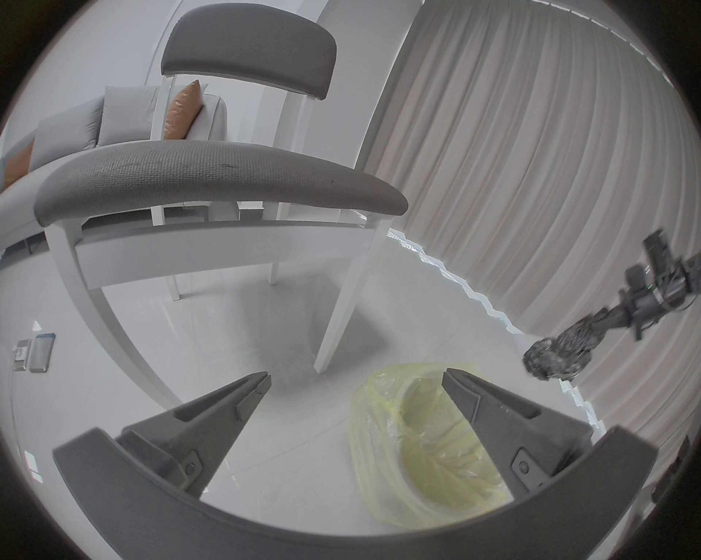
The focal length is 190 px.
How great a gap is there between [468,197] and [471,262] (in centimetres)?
46.7

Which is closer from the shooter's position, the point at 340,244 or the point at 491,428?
the point at 491,428

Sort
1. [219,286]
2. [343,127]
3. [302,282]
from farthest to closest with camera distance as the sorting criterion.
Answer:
1. [343,127]
2. [302,282]
3. [219,286]

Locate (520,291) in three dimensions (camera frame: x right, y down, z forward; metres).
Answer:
(1.083, 0.065, 0.968)

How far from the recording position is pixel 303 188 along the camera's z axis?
131mm

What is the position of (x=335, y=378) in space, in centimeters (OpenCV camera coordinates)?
(-4.1, 25.3, 45.9)

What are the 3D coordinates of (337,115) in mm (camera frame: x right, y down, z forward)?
(-135, -1544, 1402)

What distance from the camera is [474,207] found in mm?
1132

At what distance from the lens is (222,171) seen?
92 mm

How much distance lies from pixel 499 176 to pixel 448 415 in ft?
4.49

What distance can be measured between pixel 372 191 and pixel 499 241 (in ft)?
4.22

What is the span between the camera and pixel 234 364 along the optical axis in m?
0.39

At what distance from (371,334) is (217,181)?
0.60 metres

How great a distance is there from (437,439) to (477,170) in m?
1.49

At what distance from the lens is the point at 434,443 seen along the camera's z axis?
0.29 meters

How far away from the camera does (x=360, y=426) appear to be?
9.03 inches

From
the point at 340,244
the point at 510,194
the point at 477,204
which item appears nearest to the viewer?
the point at 340,244

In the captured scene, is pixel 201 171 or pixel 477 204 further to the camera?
pixel 477 204

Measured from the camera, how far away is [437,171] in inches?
48.96

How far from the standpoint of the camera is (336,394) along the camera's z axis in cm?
42.4

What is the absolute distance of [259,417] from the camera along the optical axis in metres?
0.32

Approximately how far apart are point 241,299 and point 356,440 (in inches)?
20.53

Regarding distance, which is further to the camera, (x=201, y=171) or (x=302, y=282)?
(x=302, y=282)
